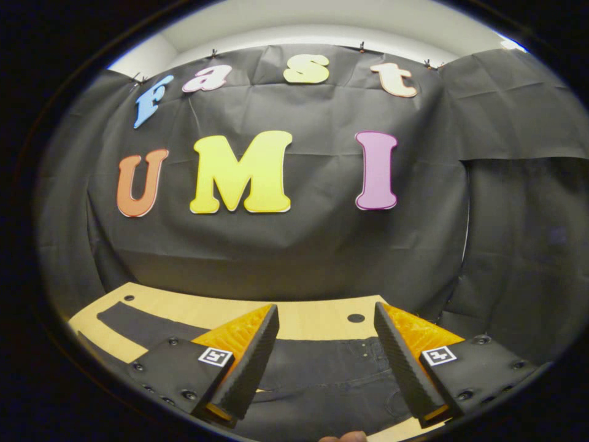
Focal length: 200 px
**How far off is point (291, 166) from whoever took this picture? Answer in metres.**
The depth is 0.642 metres.

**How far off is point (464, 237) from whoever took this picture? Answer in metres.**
The depth is 0.648 metres.

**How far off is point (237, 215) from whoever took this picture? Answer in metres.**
The depth is 0.644 metres.

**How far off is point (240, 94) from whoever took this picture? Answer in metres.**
The depth is 0.633 metres.

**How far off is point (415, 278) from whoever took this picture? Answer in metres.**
The depth is 0.689 metres.

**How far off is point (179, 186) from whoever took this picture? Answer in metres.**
The depth is 0.639 metres.

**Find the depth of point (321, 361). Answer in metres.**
The depth is 0.327 metres.

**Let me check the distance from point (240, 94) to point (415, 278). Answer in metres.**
About 1.144 metres.

